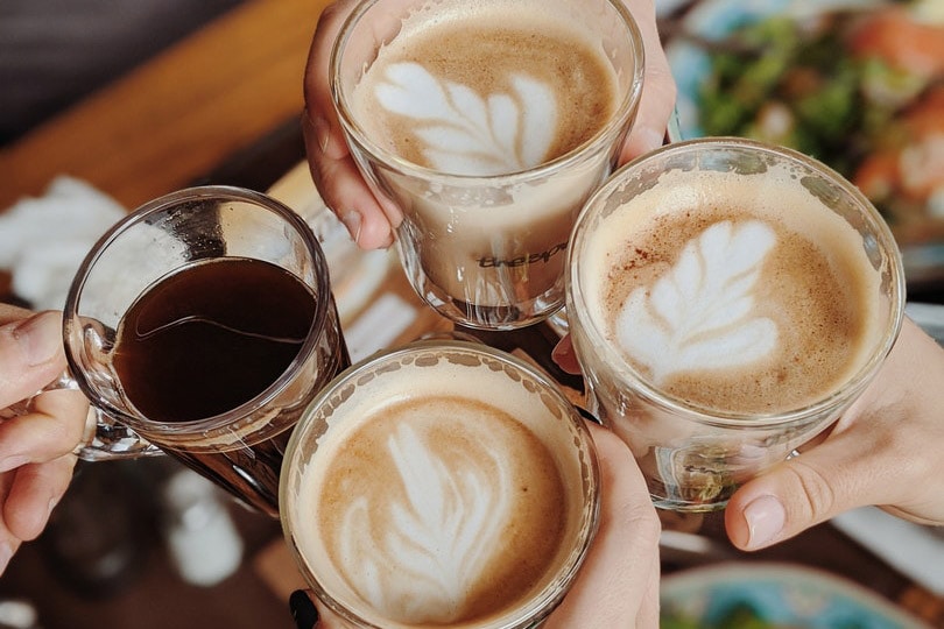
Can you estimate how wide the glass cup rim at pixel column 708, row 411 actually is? about 8.4 cm
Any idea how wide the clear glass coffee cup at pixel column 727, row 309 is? about 8.6 cm
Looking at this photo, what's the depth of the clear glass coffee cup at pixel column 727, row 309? about 37.2 cm
